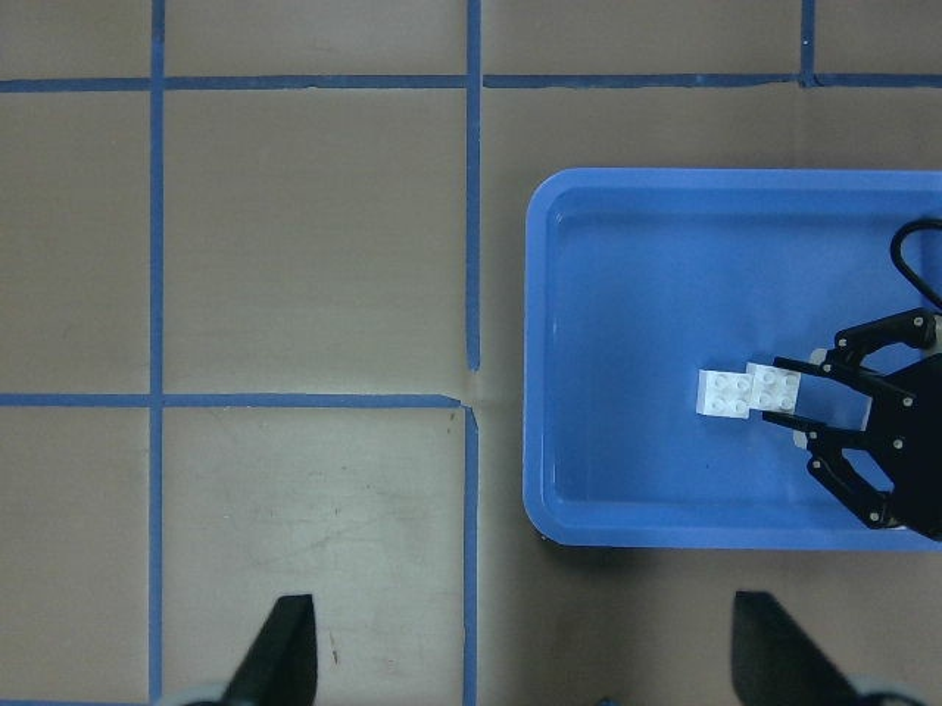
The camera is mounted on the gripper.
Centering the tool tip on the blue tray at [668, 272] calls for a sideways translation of 12.9 centimeters right.
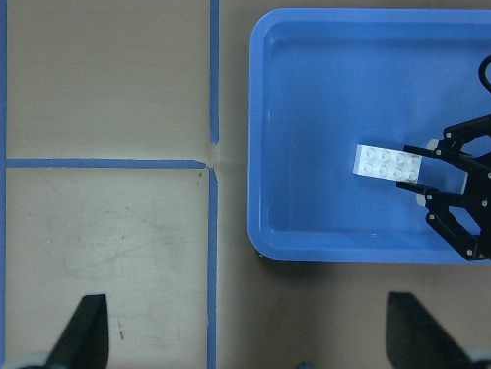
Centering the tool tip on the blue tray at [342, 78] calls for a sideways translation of 12.7 centimeters right.
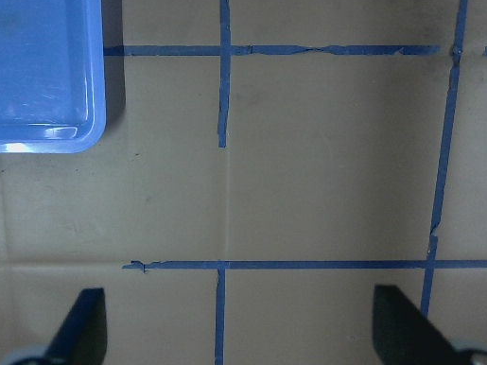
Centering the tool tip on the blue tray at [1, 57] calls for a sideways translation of 22.1 centimeters left.
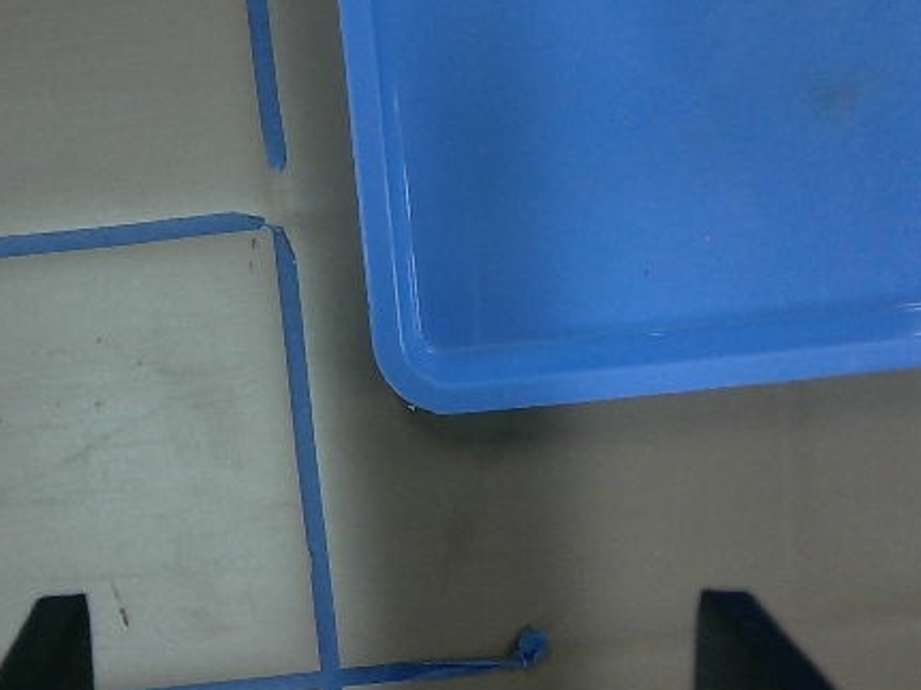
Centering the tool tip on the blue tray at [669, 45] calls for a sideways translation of 15.2 centimeters right.
